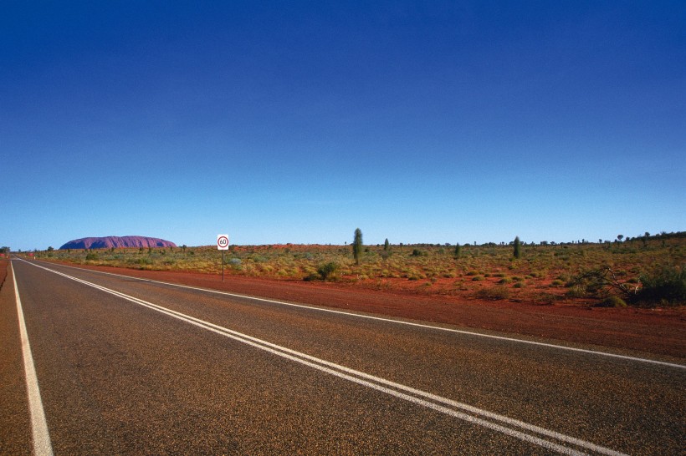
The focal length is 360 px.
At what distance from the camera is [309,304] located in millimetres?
12500

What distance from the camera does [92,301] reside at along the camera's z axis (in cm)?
1343

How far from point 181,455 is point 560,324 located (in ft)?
29.2

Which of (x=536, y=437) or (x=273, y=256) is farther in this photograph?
(x=273, y=256)

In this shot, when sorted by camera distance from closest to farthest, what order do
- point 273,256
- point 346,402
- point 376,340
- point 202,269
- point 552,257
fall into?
1. point 346,402
2. point 376,340
3. point 202,269
4. point 552,257
5. point 273,256

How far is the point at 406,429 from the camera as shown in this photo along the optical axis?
11.7ft

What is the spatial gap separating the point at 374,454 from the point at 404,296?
12.0 meters

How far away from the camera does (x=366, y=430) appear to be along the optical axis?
3.55 metres

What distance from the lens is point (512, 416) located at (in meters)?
3.79

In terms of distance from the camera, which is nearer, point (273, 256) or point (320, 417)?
point (320, 417)

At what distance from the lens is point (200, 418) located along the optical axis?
12.9 feet

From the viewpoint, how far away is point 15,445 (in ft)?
11.5

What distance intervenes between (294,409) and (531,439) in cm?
239

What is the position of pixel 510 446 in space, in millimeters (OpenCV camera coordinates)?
(1495, 1950, 3223)

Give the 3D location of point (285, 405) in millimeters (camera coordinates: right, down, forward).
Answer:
(-661, 2052, 4172)

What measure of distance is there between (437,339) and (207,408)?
4.58 meters

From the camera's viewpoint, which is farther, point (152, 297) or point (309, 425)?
point (152, 297)

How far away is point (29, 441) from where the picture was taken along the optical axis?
11.7 ft

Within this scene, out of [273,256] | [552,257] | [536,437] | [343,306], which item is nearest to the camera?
[536,437]

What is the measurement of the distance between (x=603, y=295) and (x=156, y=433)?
16345 mm

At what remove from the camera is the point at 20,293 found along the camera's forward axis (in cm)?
1689

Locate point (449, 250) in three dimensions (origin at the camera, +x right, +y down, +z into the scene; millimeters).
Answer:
(21874, 4718, 74125)

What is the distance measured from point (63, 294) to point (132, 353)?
12.6 m
